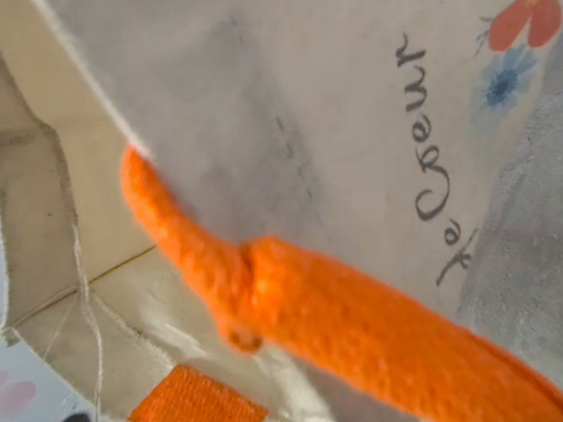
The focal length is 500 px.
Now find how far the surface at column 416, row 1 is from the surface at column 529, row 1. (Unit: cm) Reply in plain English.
Straight-line distance, the surface at column 529, row 1 to the surface at column 416, row 1: 4.6cm.

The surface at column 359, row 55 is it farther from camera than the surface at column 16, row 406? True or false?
False.

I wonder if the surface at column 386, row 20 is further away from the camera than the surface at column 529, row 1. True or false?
False.

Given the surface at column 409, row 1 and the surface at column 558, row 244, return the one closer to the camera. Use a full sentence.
Of the surface at column 409, row 1 and the surface at column 558, row 244, nearest the camera position is the surface at column 409, row 1.

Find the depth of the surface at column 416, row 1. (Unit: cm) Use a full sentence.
From the look of it, the surface at column 416, row 1 is 11.1cm from the camera.

